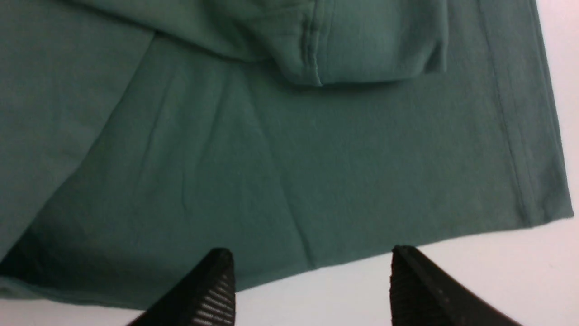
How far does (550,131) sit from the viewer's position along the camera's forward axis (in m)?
0.216

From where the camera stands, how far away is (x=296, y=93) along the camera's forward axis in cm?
21.8

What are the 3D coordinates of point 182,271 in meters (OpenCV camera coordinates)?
(-0.071, 0.062, 0.253)

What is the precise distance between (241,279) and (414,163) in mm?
125

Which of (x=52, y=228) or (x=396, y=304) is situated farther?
(x=52, y=228)

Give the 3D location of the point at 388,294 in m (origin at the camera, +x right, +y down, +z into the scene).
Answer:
(0.055, 0.075, 0.250)

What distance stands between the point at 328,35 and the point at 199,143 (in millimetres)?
93

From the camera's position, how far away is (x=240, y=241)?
0.246 m

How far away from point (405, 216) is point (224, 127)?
114 millimetres

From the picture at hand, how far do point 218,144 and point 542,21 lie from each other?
17.6 centimetres

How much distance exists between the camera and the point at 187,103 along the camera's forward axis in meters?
0.223

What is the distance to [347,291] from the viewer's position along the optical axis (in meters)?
0.252

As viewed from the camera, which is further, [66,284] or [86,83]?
[66,284]

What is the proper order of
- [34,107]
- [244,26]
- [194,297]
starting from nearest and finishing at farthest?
1. [194,297]
2. [244,26]
3. [34,107]

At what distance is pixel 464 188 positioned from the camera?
0.748 ft

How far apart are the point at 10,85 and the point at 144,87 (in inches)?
2.99

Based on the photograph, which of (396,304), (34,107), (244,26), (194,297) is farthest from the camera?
(34,107)

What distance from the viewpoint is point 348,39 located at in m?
0.189

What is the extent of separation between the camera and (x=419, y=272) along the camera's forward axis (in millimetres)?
96

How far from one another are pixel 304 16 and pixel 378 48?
1.48 inches

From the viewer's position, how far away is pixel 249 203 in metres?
0.238

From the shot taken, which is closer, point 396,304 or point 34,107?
point 396,304

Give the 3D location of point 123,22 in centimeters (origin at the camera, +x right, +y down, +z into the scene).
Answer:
(-9.0, -7.6, 21.2)
